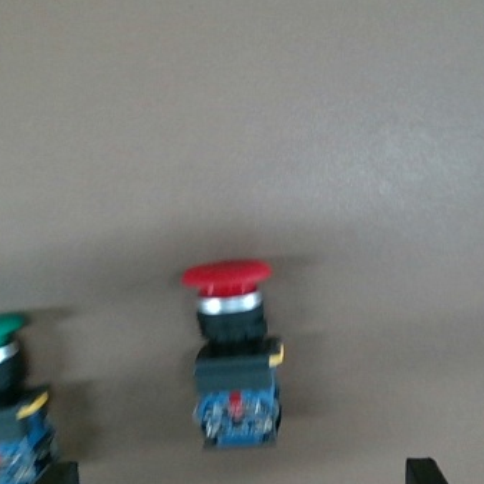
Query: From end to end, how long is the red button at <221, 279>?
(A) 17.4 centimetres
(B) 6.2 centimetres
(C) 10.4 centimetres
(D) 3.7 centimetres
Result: (D)
